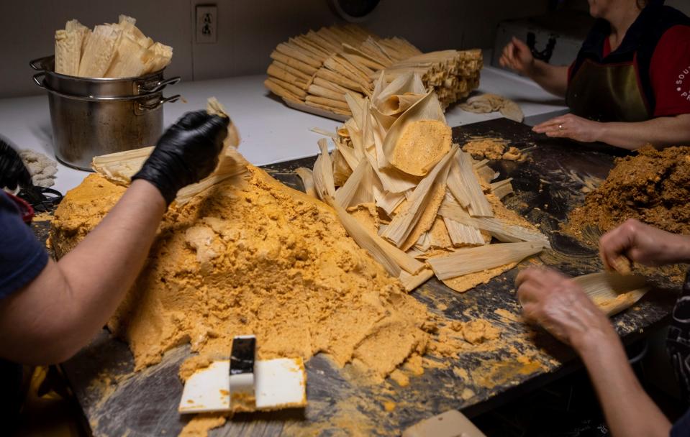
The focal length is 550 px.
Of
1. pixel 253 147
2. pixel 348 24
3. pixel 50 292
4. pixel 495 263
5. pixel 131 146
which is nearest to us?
pixel 50 292

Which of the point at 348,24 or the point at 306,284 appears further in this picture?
the point at 348,24

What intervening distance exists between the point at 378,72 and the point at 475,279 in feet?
5.75

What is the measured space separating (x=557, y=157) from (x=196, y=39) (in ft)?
7.36

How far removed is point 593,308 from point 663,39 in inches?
80.5

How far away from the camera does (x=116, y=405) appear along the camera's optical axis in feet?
4.03

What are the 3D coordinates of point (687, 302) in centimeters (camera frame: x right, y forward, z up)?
(89, 142, -22)

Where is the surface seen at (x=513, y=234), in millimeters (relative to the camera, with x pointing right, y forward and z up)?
(616, 2010, -59)

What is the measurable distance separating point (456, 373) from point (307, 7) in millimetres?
3007

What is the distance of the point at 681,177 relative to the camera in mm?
2104

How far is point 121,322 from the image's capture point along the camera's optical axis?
1.42 meters

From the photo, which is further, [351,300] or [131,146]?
[131,146]

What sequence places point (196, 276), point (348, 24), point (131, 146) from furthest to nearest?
point (348, 24), point (131, 146), point (196, 276)

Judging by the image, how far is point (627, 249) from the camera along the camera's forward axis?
65.4 inches

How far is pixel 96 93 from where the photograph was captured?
7.11 feet

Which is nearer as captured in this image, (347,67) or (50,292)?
(50,292)

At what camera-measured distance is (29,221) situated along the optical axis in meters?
1.38

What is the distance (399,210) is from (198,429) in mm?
1092

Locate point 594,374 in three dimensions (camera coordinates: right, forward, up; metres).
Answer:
(0.59, 1.29, -0.37)

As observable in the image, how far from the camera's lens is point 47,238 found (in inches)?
69.9

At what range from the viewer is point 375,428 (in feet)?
4.00

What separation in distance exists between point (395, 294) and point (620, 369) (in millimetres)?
590

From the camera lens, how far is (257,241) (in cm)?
146
